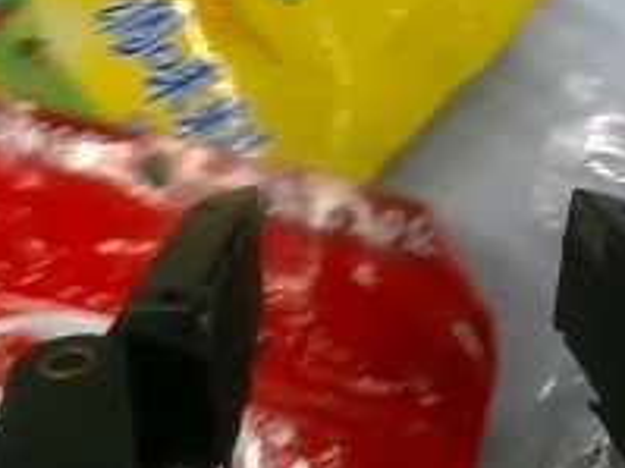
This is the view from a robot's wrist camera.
- The spot at pixel column 453, row 281 and the spot at pixel column 284, row 158: which of them is farther from the lens?
= spot at pixel column 284, row 158
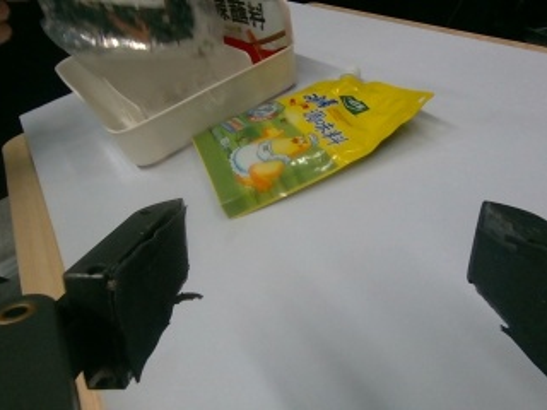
- The spot at pixel column 424, row 33 and the spot at pixel column 250, row 147: which of them is farther from the lens?
= spot at pixel column 424, row 33
